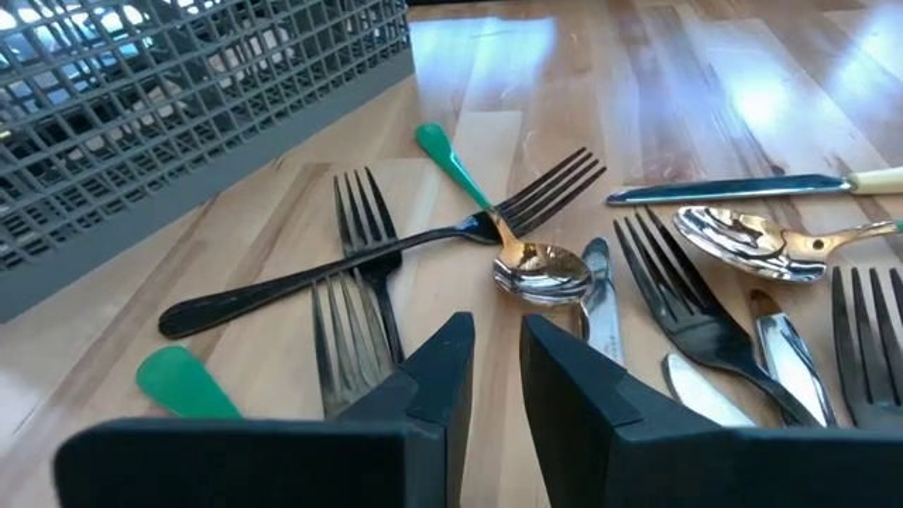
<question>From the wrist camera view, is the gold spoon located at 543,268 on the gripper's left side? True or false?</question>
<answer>false</answer>
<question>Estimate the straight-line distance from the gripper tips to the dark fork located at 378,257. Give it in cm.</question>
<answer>Right now, the dark fork located at 378,257 is 12 cm from the gripper tips.</answer>
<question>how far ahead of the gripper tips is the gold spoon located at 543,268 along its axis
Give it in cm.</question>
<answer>In the gripper's forward direction, the gap from the tips to the gold spoon located at 543,268 measures 8 cm.</answer>
